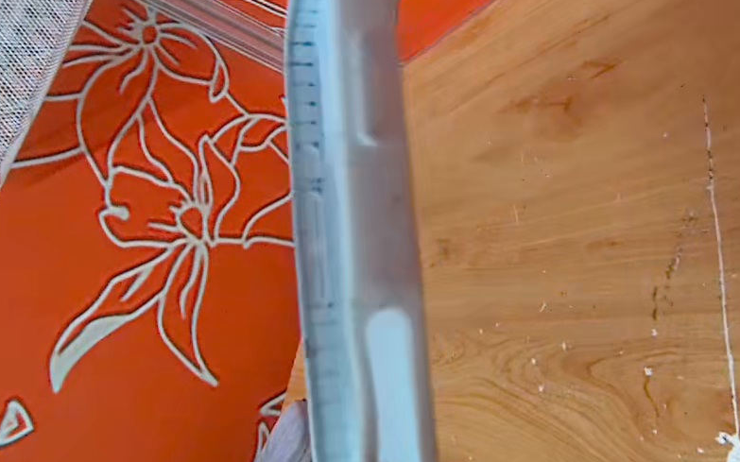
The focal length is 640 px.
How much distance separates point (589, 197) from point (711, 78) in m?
0.100

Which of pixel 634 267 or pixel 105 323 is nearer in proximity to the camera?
pixel 634 267

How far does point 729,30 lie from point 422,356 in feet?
1.128

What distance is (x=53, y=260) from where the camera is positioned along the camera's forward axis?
2.400 feet

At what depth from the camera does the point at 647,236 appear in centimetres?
34.8

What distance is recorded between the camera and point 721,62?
334mm

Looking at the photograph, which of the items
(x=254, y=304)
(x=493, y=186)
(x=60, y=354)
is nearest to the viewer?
(x=493, y=186)

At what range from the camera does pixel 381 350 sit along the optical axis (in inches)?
3.12

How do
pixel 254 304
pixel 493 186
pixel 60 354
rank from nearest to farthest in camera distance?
1. pixel 493 186
2. pixel 60 354
3. pixel 254 304

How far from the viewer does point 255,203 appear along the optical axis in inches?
32.97

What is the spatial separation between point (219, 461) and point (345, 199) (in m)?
0.764

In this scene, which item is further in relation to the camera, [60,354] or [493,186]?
[60,354]

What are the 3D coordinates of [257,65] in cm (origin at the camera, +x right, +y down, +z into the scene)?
(-15.1, -21.4, 86.1)

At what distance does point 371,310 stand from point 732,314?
0.271 metres

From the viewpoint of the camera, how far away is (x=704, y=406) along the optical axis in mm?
291

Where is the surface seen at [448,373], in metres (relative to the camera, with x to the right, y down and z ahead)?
(0.060, 0.096, 0.484)

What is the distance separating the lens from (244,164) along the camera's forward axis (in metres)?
0.838

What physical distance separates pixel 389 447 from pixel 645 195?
32.4 cm

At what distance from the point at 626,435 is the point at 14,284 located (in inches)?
25.10

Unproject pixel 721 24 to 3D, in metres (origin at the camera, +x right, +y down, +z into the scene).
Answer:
(0.202, -0.112, 0.342)

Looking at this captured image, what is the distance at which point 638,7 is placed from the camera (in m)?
0.411

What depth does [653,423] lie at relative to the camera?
313 mm
